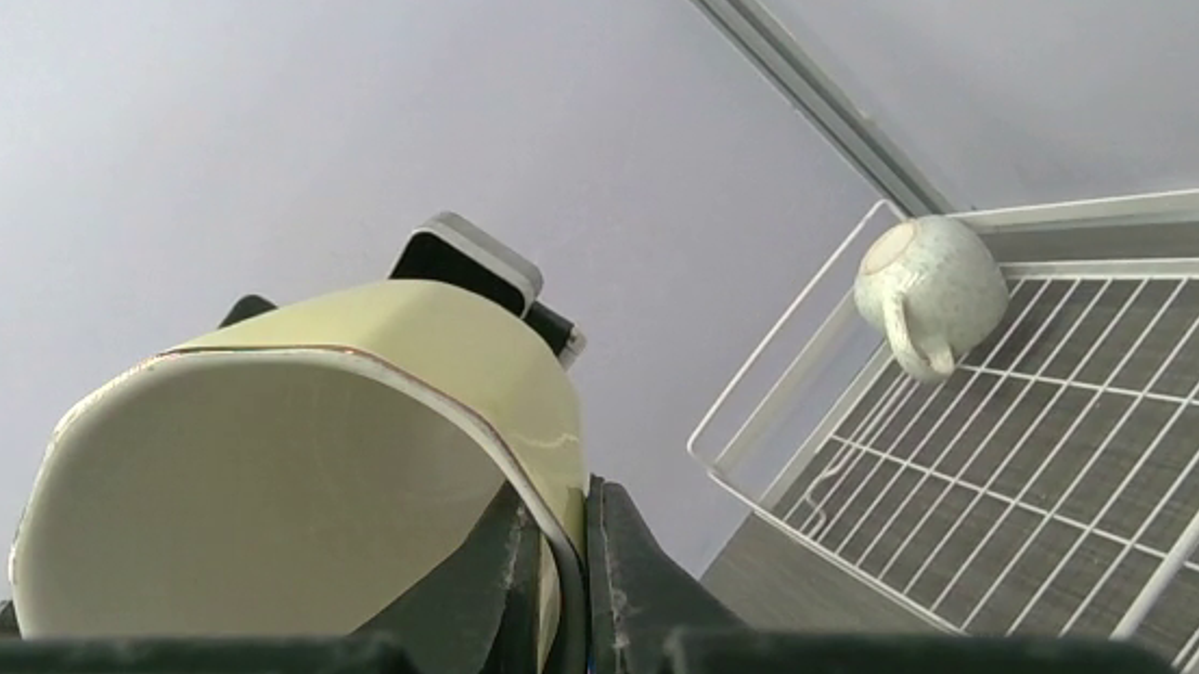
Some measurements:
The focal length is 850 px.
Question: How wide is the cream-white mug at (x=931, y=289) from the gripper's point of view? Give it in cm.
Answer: It measures about 10.7 cm.

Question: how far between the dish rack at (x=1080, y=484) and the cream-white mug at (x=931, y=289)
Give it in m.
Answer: I'd say 0.161 m.

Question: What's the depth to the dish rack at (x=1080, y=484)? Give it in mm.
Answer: Roughly 513 mm from the viewpoint.

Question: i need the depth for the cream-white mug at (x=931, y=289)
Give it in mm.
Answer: About 591 mm.

